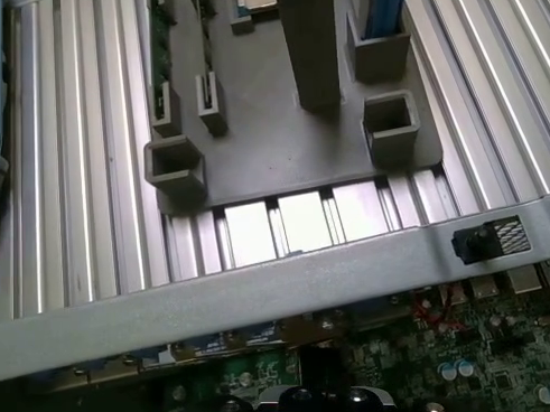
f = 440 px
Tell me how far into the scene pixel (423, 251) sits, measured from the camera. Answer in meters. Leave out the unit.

0.12

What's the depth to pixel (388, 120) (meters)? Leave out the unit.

0.30

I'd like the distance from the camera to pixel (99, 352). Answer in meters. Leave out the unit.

0.13

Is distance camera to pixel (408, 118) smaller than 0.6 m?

yes

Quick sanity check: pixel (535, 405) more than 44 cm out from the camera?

no

